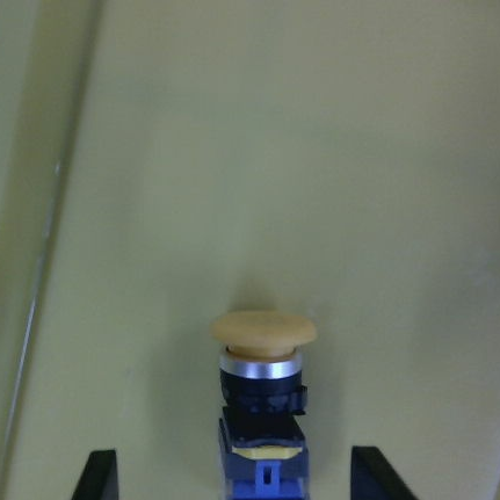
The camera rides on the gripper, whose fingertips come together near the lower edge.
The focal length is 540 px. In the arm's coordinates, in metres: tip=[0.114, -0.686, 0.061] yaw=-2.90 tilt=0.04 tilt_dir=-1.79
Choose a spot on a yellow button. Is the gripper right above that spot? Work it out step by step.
Yellow button: at (259, 429)
Going straight down, the gripper lands at: (227, 450)
Offset right in the image ≈ 0.011 m
Offset up in the image ≈ 0.007 m
Image right, in the arm's axes = (cos(yaw), sin(yaw)) = (cos(-2.90), sin(-2.90)) = (-0.971, -0.239)
Image up, in the arm's axes = (-sin(yaw), cos(yaw)) = (0.239, -0.971)
Move = offset right × image right + offset up × image up = 0.011 × (-0.971, -0.239) + 0.007 × (0.239, -0.971) = (-0.009, -0.009) m
New position = tip + move = (0.114, -0.686) + (-0.009, -0.009) = (0.105, -0.695) m
Distance to move = √((-0.009)² + (-0.009)²) = 0.013 m
Lined up (within 0.02 m)? 0.013 < 0.02, so yes
